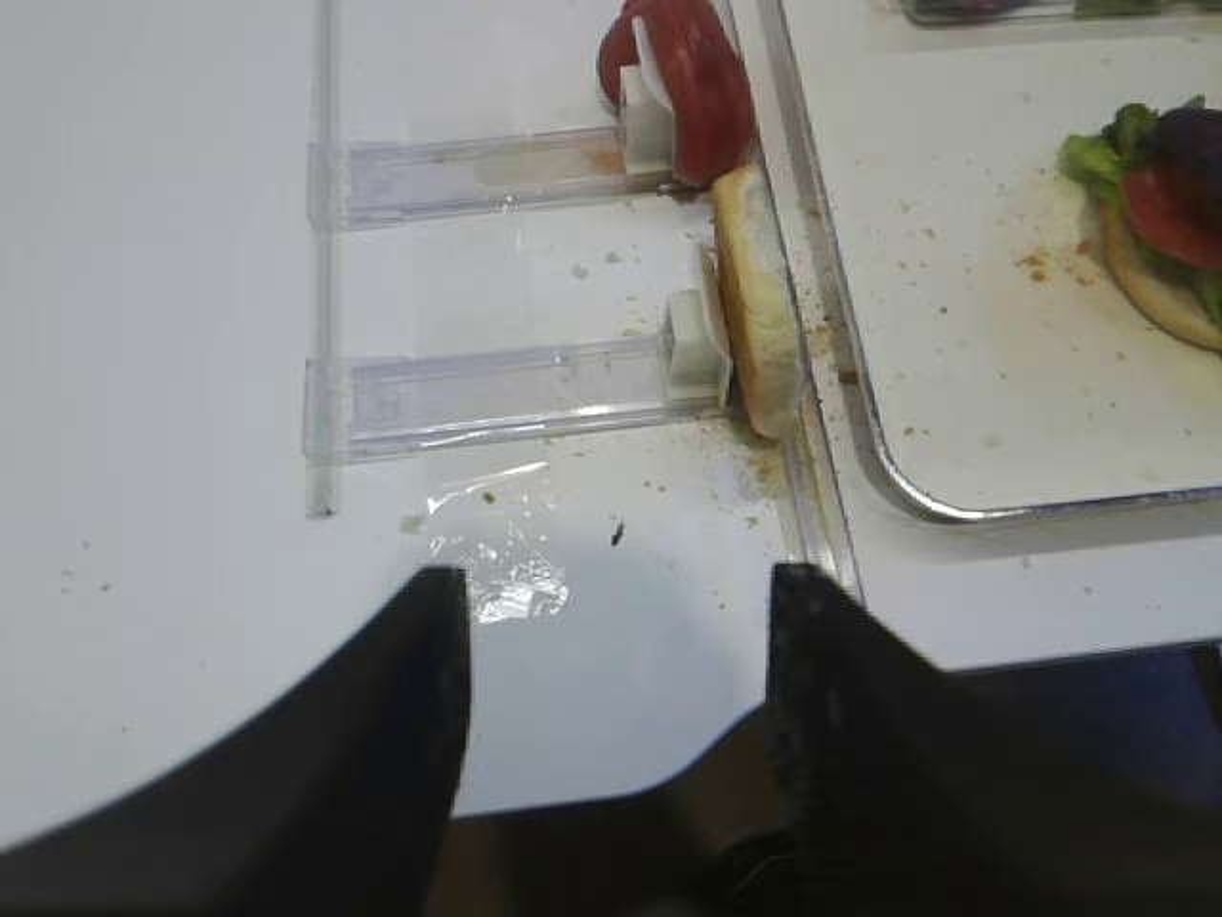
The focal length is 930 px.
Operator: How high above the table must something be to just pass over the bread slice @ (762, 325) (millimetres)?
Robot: Its top is 87 millimetres up.
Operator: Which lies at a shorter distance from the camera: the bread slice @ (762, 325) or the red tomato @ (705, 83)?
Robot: Closer: the bread slice
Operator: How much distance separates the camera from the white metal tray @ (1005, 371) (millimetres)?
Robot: Depth: 349 millimetres.
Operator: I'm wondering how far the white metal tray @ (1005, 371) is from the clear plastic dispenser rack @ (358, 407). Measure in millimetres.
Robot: ~241 millimetres
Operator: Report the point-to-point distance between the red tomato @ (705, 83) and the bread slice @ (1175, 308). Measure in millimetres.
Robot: I'd say 191 millimetres.
